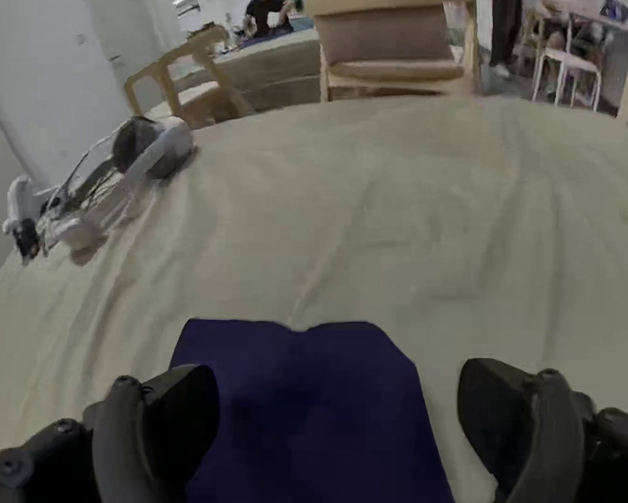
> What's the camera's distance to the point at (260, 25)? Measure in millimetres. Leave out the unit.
2038
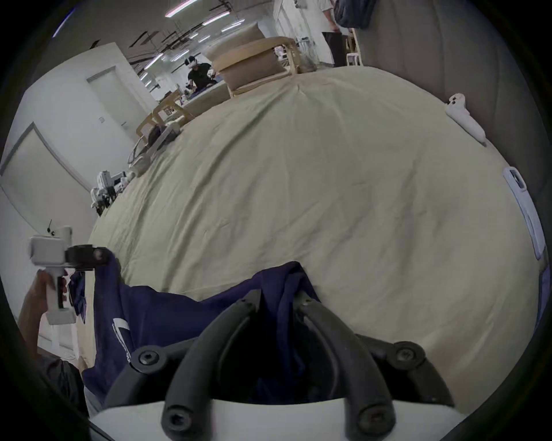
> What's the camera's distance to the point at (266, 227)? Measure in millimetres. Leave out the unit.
157
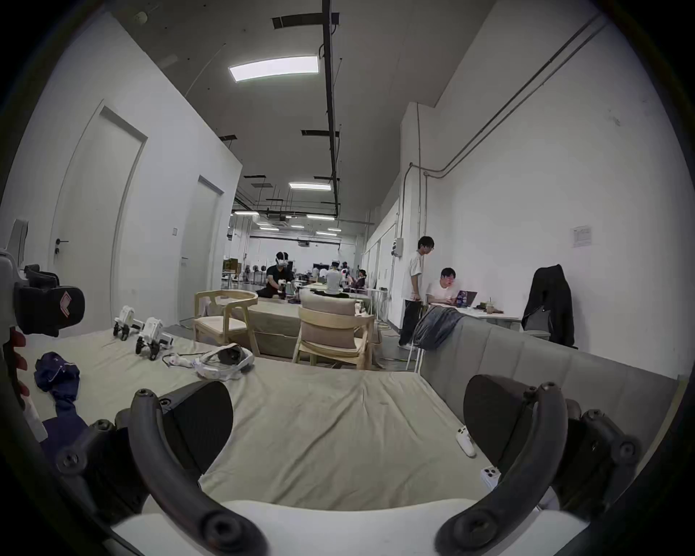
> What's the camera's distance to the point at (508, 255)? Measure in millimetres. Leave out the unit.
1835
